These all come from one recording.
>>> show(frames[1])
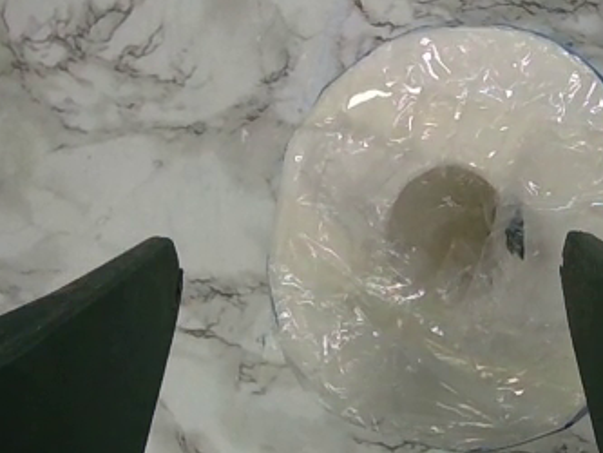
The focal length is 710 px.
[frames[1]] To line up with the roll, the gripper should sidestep right.
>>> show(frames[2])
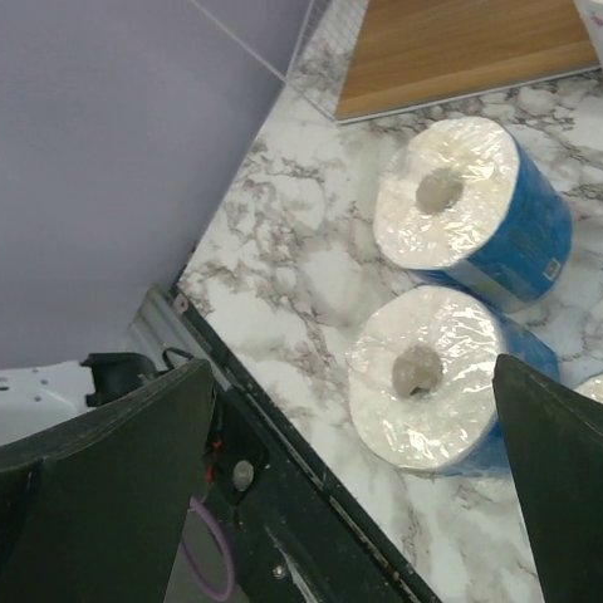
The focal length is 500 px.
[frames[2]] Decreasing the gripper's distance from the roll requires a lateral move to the right.
